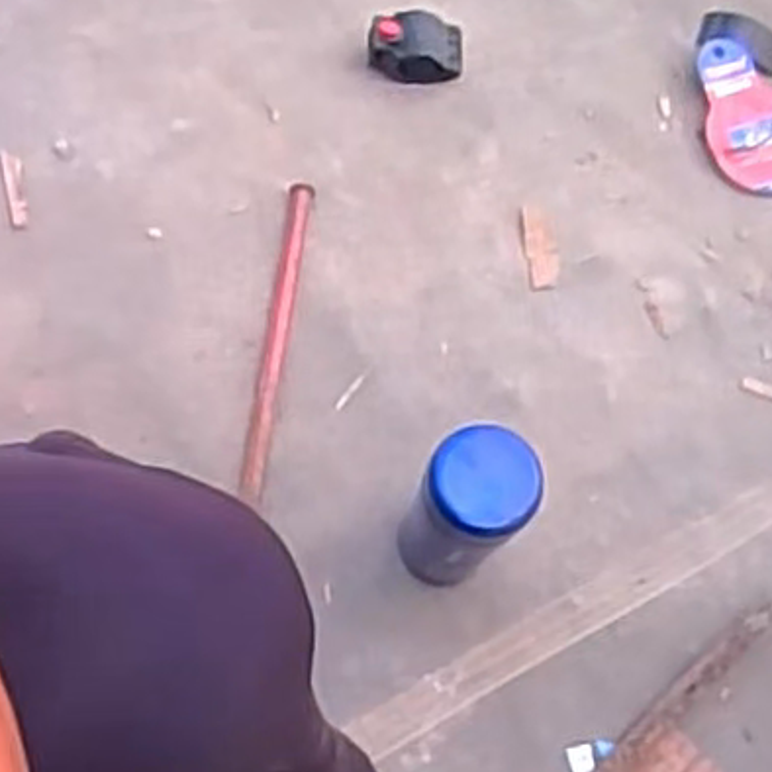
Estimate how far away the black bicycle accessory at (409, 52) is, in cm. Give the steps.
Edges: (366, 47), (463, 47)
Real size ~ 7.4 cm
Apparent size = 463 - 366 = 97 px
Focal length ~ 1270 px
Distance from the camera = focal length * real size / apparent size = 1270 * 7.4 / 97 = 96.9 cm
